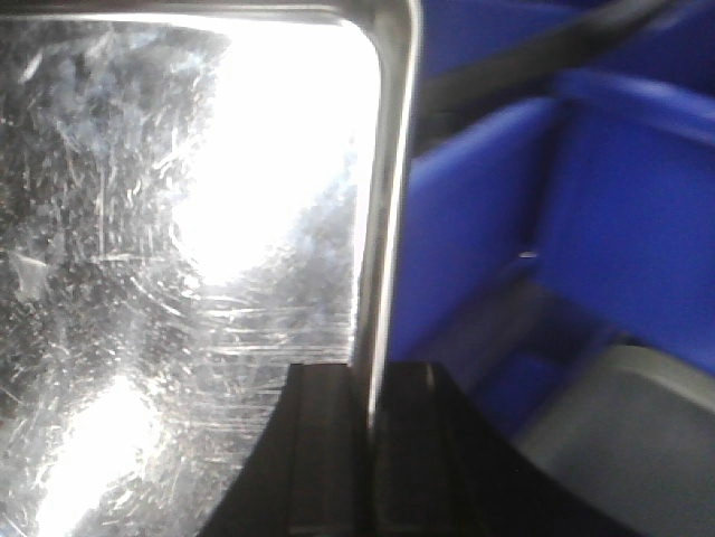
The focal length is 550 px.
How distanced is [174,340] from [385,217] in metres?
0.075

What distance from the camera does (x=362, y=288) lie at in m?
0.133

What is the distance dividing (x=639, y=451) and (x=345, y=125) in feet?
1.049

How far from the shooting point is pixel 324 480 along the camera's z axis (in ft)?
0.258

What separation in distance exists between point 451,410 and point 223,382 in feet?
0.273

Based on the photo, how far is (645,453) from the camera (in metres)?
0.349

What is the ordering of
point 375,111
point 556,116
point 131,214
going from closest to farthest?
point 375,111 < point 131,214 < point 556,116

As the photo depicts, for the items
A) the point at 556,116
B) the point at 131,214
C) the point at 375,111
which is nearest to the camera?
the point at 375,111

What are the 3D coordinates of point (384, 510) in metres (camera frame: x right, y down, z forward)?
(0.004, 0.035, 0.074)

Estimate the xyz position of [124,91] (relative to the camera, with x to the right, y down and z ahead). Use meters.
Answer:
(-0.070, -0.048, 0.167)

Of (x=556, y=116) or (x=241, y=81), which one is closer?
(x=241, y=81)

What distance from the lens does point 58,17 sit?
0.180 meters

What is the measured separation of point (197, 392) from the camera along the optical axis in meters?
0.156

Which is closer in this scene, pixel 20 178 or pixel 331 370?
pixel 331 370

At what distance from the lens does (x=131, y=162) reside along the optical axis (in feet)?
0.546

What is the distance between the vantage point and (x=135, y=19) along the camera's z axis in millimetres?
167

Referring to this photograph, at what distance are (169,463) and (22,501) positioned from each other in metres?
0.057

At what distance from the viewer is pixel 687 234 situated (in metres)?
0.339

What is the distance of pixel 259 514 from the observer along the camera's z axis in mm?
71

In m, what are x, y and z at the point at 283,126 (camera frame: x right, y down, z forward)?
(-0.020, -0.033, 0.148)

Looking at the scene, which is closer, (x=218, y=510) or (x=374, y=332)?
(x=218, y=510)

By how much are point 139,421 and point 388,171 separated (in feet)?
0.336

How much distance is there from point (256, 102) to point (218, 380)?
0.078m
